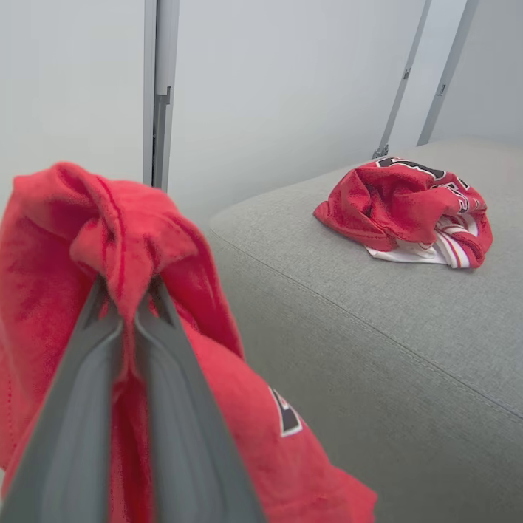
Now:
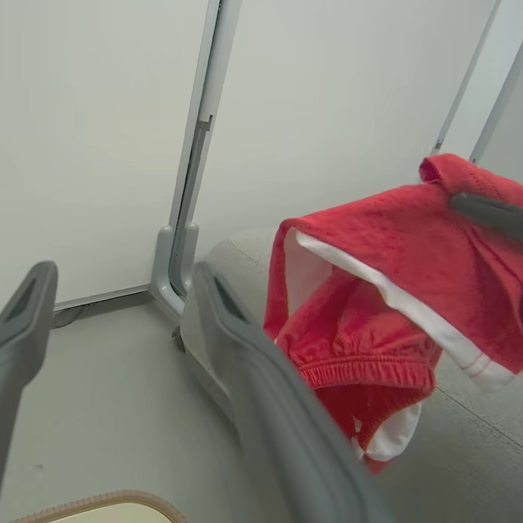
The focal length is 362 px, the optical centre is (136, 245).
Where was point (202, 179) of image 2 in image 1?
[169, 156]
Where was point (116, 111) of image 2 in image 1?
[62, 102]
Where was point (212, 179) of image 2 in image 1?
[180, 154]
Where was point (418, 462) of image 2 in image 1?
[439, 453]
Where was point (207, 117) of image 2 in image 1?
[164, 90]
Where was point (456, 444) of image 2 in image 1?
[478, 432]
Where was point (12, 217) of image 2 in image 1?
out of view
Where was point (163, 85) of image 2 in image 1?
[110, 63]
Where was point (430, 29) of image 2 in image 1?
out of view
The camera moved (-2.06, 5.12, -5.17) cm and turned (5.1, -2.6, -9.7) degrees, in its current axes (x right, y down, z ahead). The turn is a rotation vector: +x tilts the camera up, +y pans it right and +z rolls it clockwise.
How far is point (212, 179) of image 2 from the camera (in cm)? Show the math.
Same point in image 1: (180, 154)
Lens distortion: small
Corrected for the turn = (180, 154) rotated by (-5.1, 2.6, 9.7) degrees = (208, 197)
Parallax in y = 197 − 179 = 18 px
Pixels from centre = 197 − 245 = -48 px
Depth = (focal length × move down − pixels from centre × move ahead) ÷ parallax = (362 × 5.12 − (-48) × (-5.17)) ÷ 18 = (1853.44 − 248.16) ÷ 18 = 1605.28 ÷ 18 = 89.2 cm
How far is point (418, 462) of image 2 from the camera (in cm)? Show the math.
Same point in image 1: (439, 453)
Lens distortion: too large to triangulate
Depth by eye ≈ 33.4 cm
